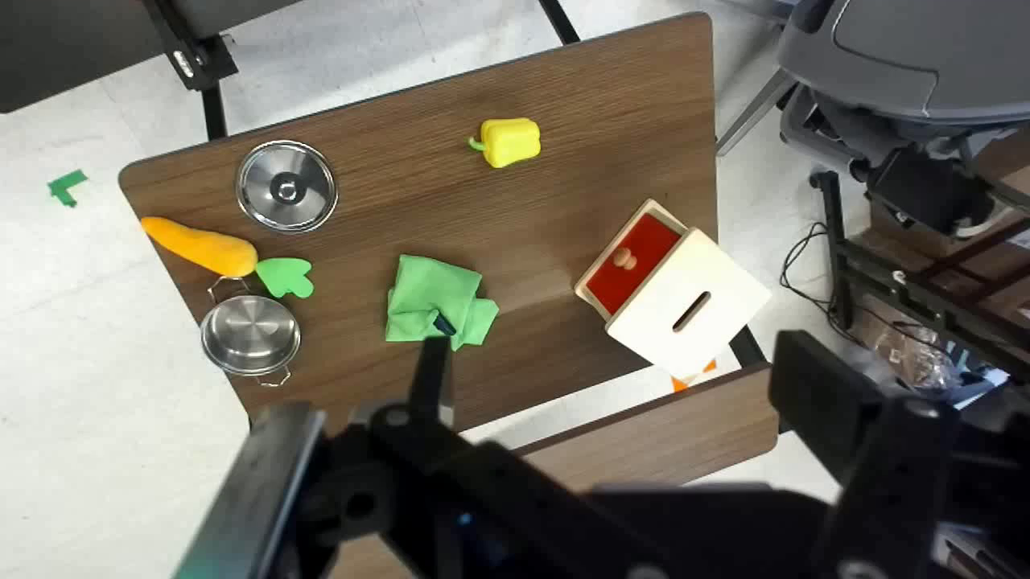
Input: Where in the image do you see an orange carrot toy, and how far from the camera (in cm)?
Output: [201, 245], 57.3 centimeters
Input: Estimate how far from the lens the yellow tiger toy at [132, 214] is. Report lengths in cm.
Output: not in frame
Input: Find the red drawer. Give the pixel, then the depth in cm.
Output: [643, 267], 66.3 centimeters
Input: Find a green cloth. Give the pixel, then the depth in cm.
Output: [434, 297], 64.4 centimeters
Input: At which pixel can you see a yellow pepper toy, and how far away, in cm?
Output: [511, 142], 59.3 centimeters
